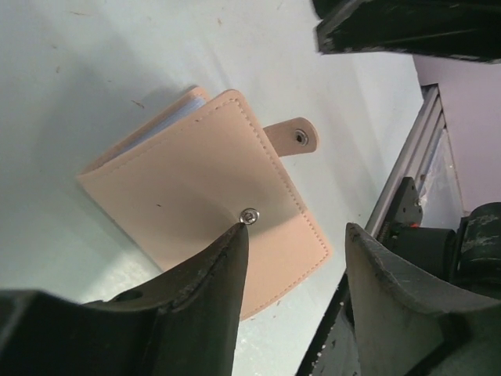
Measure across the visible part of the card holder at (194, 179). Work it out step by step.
Real size ≈ 10.9 cm
Edges: (163, 112), (297, 283)
Size in pixels = √((297 - 163)² + (283 - 112)²) = 217 px
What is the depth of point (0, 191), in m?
0.117
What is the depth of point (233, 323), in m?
0.113
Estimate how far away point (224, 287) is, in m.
0.099
